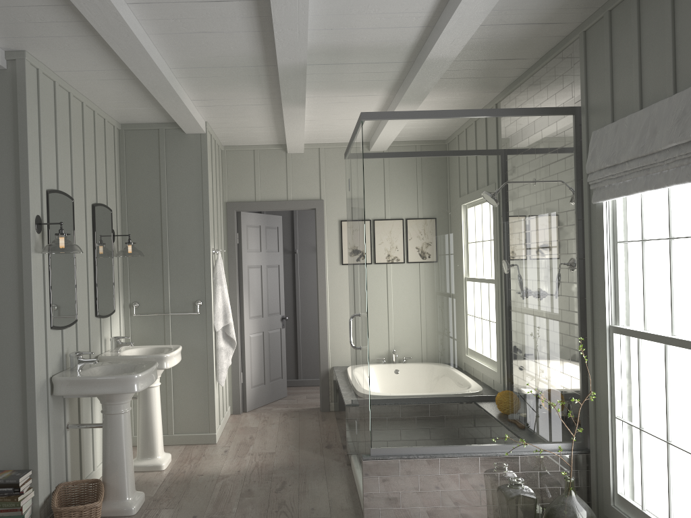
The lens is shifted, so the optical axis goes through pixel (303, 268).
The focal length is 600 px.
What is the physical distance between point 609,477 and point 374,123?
7.29 feet

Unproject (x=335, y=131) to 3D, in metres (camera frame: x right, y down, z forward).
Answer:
(0.30, -1.30, 5.63)

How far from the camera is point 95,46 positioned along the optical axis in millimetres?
3329

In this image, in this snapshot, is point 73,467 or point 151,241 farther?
point 151,241

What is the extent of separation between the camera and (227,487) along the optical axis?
162 inches

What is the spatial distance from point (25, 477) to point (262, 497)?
146 cm

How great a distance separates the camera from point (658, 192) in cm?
266

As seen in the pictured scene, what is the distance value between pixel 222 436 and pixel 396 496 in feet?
8.11

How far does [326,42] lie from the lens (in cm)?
337

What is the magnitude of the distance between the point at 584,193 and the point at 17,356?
10.8 ft

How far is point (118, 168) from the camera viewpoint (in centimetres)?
509

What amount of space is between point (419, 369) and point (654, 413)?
113 cm

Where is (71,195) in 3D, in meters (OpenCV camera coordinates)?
(-1.57, -0.49, 4.03)

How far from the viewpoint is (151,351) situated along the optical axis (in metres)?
4.83

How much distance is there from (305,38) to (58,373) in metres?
2.48

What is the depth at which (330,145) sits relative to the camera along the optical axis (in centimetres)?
617

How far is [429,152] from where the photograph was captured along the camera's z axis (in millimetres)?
3305

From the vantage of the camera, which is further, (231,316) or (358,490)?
(231,316)

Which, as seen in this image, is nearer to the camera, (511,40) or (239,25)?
(239,25)

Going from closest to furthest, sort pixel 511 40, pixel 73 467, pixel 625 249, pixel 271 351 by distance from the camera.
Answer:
pixel 625 249 < pixel 511 40 < pixel 73 467 < pixel 271 351

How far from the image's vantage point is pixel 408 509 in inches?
129

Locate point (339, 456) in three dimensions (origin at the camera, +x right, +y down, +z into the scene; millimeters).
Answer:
(279, 1492, 4732)

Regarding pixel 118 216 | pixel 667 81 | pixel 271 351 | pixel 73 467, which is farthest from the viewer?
pixel 271 351
